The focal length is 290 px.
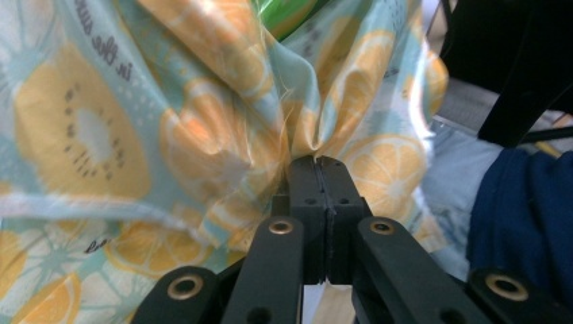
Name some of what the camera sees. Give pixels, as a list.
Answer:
- dark blue sleeve (520, 216)

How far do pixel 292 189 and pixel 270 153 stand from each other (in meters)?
0.03

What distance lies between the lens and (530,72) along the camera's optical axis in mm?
421

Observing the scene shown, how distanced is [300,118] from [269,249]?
6.5cm

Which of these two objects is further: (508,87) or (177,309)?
(508,87)

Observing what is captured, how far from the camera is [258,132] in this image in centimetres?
10.9

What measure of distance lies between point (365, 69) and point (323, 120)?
27mm

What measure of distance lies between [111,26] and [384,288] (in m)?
0.10

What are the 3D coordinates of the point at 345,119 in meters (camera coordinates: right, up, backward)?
(0.026, 0.019, -0.132)

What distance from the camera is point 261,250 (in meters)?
0.06

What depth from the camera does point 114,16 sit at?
0.287 ft

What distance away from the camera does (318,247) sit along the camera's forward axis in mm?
81

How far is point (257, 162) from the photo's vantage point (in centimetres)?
10.9

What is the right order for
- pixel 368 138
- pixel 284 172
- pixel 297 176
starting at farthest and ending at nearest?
pixel 368 138 → pixel 284 172 → pixel 297 176

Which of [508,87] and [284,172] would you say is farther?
[508,87]

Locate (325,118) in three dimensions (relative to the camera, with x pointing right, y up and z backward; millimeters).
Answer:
(16, 19, -123)

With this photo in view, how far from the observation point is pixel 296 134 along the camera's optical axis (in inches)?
4.61

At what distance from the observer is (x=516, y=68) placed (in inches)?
16.98
